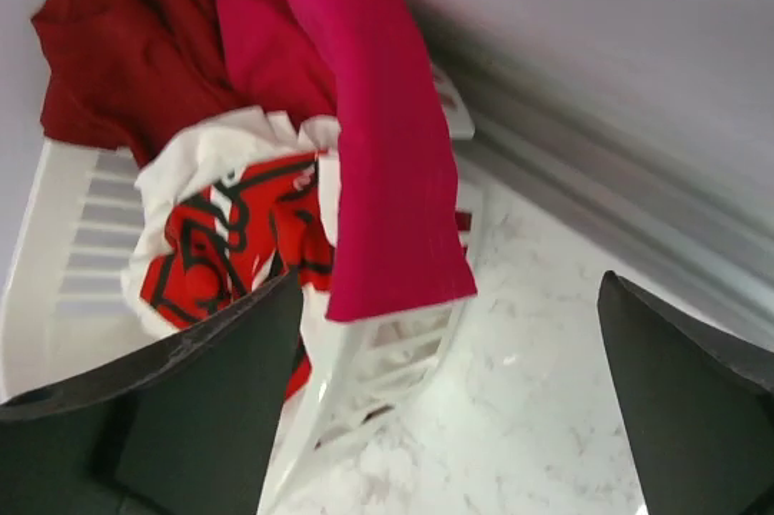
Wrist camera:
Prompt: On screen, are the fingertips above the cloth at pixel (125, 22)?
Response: No.

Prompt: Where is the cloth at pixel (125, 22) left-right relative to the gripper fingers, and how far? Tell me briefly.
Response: 21.5 cm left, roughly.

